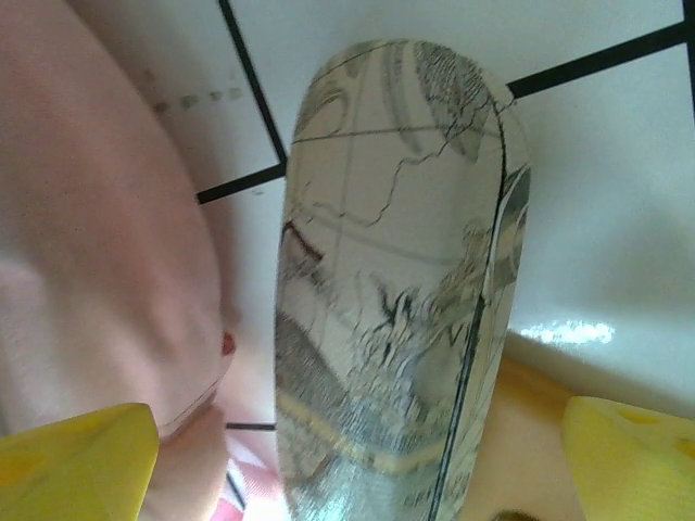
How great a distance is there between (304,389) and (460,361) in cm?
4.0

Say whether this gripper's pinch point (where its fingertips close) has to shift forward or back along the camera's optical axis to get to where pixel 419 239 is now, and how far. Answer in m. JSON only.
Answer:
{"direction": "back", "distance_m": 0.021}

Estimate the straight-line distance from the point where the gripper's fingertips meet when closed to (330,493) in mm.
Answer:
23

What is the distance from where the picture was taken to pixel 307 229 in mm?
93

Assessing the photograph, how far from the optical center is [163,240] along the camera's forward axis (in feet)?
0.385

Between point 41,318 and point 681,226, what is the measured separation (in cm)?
14.6

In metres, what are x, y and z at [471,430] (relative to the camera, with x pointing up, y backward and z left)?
(-0.037, -0.095, -0.028)

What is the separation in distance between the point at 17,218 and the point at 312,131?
0.212 feet

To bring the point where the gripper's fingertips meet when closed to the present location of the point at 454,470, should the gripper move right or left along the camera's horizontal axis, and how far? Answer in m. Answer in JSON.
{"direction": "right", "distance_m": 0.022}

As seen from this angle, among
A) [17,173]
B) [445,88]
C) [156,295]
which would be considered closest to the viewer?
[445,88]

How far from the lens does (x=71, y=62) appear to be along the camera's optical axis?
0.352 feet

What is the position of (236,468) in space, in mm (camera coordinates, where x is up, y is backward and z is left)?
(-100, -209, 54)

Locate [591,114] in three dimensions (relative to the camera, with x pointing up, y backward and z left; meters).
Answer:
(0.033, -0.094, -0.054)

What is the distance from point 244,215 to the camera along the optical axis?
0.471 ft

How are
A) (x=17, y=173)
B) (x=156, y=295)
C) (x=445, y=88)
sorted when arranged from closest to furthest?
(x=445, y=88), (x=17, y=173), (x=156, y=295)

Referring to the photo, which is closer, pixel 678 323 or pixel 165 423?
pixel 678 323

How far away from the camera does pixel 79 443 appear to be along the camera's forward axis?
0.238 ft

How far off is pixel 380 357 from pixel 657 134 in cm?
7.5

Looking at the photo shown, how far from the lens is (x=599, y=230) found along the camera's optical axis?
0.102 meters

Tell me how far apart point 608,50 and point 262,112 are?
0.088 metres

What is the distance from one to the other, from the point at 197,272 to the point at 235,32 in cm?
6.9

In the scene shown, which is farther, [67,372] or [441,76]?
[67,372]

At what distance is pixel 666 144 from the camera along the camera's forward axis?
0.296 feet

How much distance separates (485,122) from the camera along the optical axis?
0.228ft

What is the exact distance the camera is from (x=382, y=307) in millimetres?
79

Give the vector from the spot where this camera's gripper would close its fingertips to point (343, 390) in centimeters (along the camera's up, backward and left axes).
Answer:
(0.8, 0.2, 0.3)
